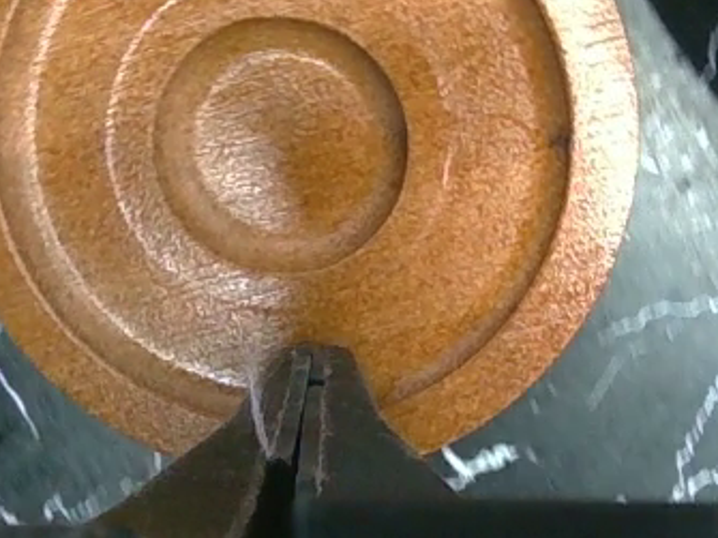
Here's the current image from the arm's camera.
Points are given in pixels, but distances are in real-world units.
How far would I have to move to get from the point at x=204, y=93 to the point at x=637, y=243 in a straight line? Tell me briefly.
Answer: Best guess: 7.5 cm.
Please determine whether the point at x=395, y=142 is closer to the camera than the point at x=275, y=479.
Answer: No.
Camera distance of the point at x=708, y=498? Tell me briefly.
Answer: The point at x=708, y=498 sits about 16.2 cm away.
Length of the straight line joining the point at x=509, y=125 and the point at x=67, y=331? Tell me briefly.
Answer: I get 7.8 cm.
